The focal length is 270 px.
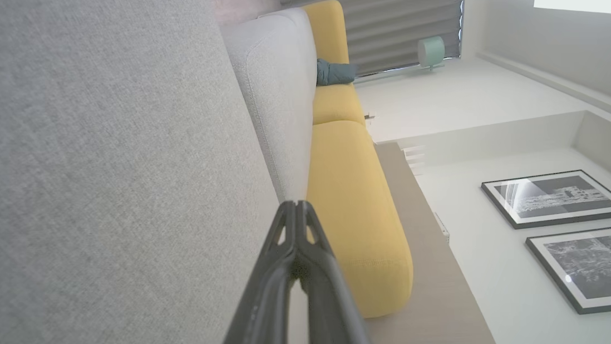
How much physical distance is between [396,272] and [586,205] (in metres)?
1.418

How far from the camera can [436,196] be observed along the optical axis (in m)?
1.819

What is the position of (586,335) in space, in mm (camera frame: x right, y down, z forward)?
(1050, 609, 953)

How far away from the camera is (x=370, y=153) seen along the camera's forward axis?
4.451 feet

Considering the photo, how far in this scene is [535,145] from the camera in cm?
199.7

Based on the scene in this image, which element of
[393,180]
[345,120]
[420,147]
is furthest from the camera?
[420,147]

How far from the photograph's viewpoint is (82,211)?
131mm

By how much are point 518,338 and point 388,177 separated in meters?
0.949

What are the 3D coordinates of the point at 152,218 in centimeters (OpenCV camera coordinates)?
(-10.3, 3.1, 17.6)

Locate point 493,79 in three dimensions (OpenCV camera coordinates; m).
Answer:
(1.833, -0.903, 2.711)

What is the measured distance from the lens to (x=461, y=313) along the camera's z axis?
87.7cm

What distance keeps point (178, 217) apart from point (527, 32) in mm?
3587

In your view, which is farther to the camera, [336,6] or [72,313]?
[336,6]

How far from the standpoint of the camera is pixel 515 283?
3.928 feet

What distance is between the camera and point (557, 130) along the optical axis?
193.2 cm

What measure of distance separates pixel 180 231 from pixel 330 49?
278.7cm

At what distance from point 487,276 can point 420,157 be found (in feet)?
3.372

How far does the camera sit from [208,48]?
1.025 feet

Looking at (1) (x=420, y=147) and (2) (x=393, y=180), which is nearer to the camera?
(2) (x=393, y=180)

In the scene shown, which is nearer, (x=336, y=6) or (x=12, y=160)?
(x=12, y=160)

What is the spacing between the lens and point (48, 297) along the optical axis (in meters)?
0.111

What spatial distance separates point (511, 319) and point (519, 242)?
46.2cm

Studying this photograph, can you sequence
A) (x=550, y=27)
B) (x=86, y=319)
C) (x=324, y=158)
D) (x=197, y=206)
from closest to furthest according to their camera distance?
(x=86, y=319)
(x=197, y=206)
(x=324, y=158)
(x=550, y=27)
